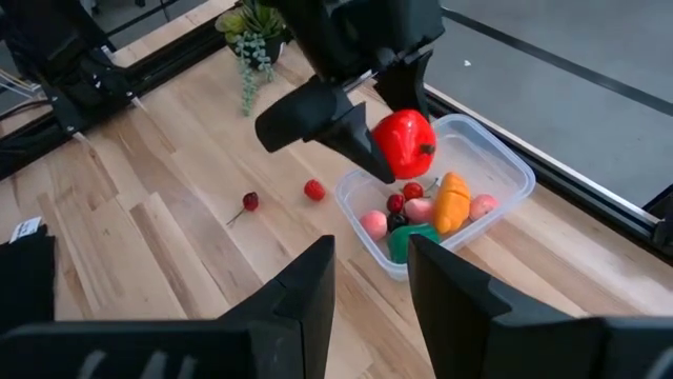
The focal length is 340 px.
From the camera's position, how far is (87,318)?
0.401 metres

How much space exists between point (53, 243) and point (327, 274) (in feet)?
1.804

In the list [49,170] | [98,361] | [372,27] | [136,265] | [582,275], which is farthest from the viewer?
[49,170]

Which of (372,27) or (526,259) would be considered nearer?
(372,27)

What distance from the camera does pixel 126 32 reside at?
2.442m

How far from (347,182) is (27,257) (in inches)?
17.52

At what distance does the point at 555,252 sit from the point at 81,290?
1.848ft

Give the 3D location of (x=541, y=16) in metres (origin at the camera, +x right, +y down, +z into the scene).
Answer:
(1.183, -1.042, 2.026)

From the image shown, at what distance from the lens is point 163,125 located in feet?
1.862

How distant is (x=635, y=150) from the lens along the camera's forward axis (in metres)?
1.470

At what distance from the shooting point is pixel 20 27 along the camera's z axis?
465 mm

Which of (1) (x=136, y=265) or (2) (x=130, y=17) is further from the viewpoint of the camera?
(2) (x=130, y=17)

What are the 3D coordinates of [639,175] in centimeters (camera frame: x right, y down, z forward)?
(123.0, -6.2, 140.3)

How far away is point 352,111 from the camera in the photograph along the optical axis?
245 millimetres

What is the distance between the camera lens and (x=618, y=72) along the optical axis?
1.721 m

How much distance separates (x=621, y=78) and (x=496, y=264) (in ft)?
6.289

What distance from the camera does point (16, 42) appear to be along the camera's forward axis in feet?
1.572
